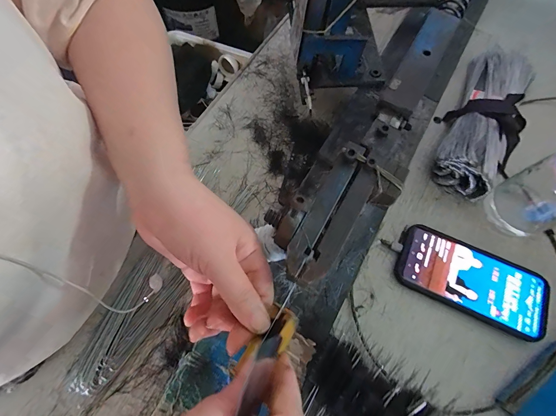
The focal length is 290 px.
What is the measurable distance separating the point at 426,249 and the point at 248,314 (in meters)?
0.256

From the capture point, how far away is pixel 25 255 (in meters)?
0.165

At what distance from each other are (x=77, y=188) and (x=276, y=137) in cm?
27.1

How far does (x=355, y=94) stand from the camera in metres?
0.378

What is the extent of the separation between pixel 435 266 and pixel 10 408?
0.475 metres

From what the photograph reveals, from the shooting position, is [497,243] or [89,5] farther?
[497,243]

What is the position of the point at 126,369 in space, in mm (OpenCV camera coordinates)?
(-158, 169, 300)

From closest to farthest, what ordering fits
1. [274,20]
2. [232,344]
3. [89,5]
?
1. [232,344]
2. [89,5]
3. [274,20]

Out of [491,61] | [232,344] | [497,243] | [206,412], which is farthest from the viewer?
[491,61]

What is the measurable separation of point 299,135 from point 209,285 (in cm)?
26.0

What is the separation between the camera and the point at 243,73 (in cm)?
44.7

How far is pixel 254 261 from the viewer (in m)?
0.202

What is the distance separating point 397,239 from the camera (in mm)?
355

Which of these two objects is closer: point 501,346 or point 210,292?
point 210,292

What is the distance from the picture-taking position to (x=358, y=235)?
0.314 metres

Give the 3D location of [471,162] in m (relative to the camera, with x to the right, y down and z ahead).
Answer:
(0.224, -0.053, 0.333)

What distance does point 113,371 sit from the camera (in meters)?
0.296

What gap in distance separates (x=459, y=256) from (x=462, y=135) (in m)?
0.154

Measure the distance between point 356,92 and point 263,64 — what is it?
6.68 inches

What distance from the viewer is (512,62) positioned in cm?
41.2

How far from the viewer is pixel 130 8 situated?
0.232 m

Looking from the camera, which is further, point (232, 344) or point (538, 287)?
point (538, 287)

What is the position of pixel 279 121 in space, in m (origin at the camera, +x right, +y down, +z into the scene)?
(0.002, -0.126, 0.418)
